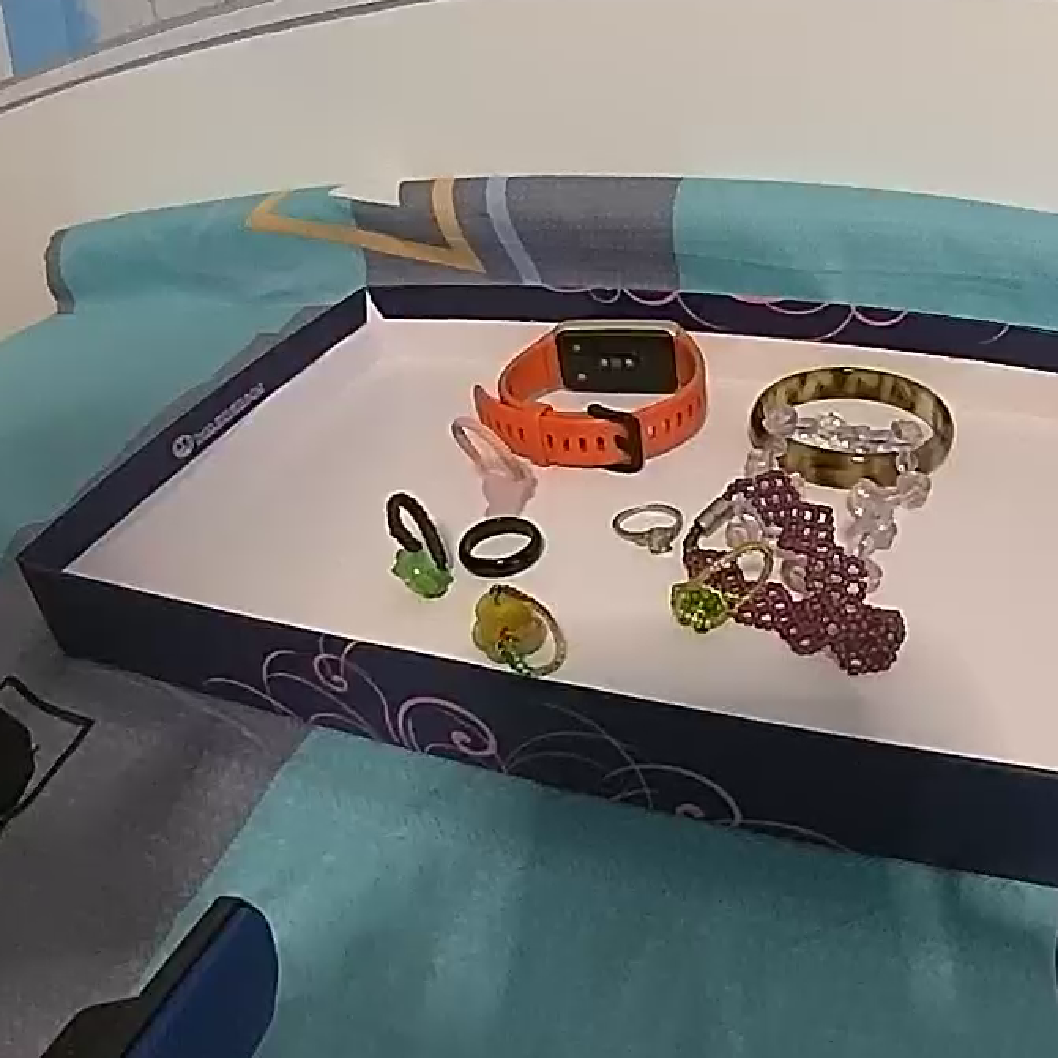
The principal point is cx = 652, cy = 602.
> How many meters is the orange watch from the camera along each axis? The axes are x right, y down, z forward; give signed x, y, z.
(-0.026, -0.094, 0.310)
